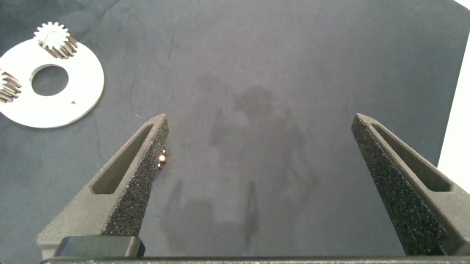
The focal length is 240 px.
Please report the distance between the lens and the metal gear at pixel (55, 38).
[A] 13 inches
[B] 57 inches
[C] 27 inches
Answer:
A
